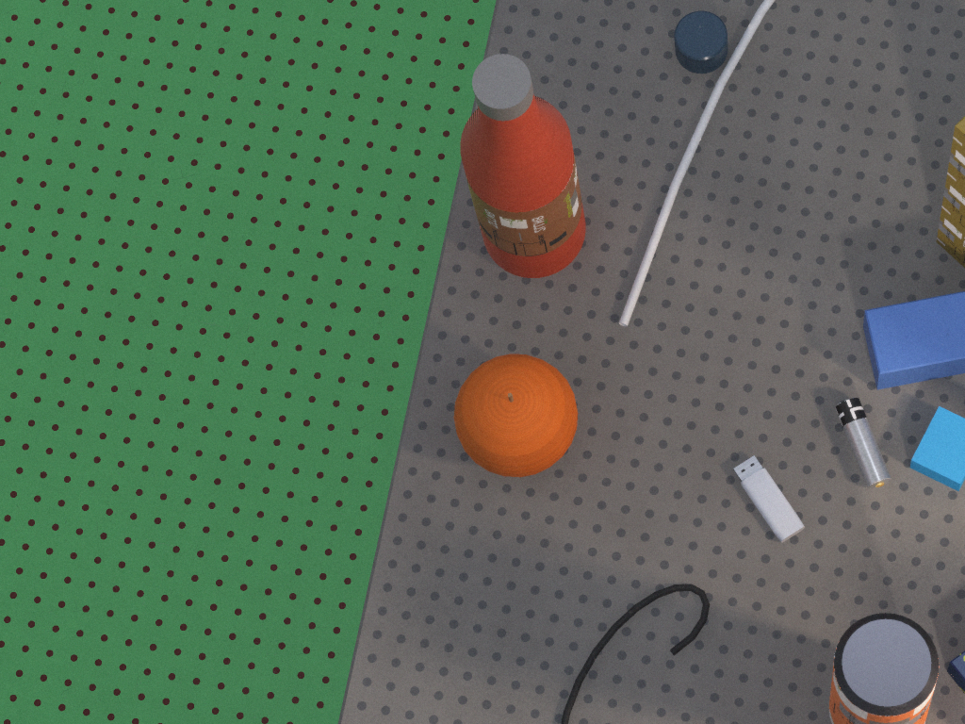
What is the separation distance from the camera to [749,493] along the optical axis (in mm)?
1744

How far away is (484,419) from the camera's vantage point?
5.621 feet

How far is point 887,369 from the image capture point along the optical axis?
1.730 metres

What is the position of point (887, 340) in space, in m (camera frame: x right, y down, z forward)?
(0.225, -0.012, 1.734)

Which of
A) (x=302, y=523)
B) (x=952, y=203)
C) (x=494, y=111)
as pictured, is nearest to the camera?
(x=494, y=111)

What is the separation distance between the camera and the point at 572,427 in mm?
1729

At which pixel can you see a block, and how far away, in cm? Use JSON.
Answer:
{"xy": [942, 450], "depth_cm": 173.0}

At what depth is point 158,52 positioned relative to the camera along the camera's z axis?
258.8cm

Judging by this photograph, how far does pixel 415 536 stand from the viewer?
176.0 centimetres

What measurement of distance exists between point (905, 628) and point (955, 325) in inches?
8.65

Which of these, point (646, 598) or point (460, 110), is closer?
point (646, 598)

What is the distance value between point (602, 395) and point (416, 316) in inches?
29.20

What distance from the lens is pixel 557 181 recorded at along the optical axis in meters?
1.669

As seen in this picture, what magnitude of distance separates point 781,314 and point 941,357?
101 mm

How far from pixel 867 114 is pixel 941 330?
0.150 meters

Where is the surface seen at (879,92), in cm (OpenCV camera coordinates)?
(23.0, -15.6, 181.1)

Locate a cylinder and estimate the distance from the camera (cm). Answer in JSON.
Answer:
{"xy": [701, 41], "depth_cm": 180.5}

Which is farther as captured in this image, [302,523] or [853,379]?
[302,523]

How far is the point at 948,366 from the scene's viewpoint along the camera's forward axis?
1738 millimetres
